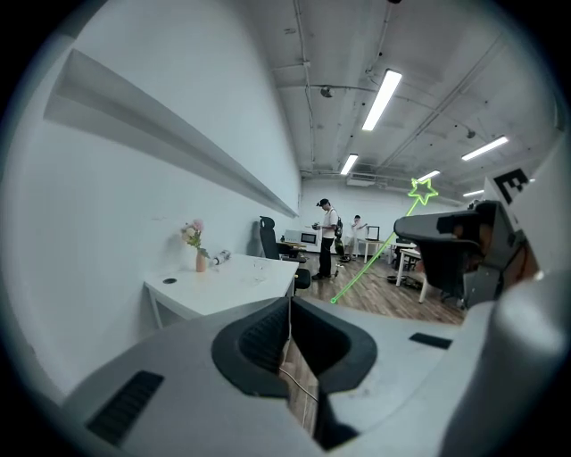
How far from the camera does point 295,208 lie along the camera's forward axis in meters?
4.20

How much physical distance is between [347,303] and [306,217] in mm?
3991

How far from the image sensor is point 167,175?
1.734ft

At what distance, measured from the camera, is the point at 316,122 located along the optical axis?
2513mm

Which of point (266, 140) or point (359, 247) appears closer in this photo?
point (266, 140)

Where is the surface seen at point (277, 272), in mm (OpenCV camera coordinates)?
(-62, 277, 822)

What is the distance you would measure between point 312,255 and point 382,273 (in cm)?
239.0

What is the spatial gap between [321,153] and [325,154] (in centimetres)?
13.7

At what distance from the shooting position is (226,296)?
0.48 m

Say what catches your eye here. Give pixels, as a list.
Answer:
- star (421,189)

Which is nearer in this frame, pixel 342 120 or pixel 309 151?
pixel 342 120

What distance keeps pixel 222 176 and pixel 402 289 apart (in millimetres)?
3355

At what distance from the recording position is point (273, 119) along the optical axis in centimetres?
154.4

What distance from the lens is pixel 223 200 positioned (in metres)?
1.03

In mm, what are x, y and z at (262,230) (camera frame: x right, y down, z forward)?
(-276, 22, 1516)

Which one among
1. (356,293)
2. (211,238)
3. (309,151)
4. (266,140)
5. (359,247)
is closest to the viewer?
(211,238)

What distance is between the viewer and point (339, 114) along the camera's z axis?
2.18m

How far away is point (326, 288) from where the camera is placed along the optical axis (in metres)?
2.22
